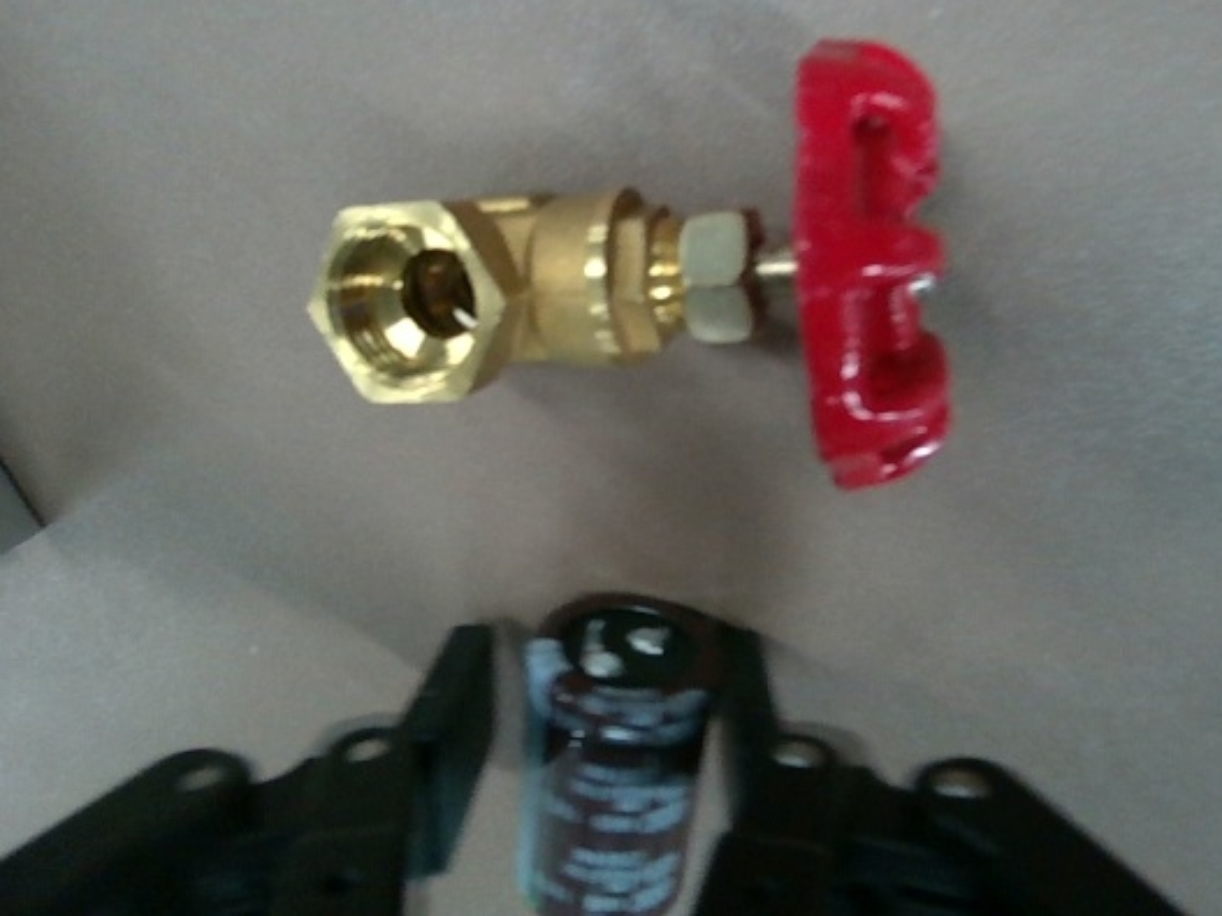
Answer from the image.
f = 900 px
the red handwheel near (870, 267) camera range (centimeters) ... 8.8
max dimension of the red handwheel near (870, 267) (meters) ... 0.050
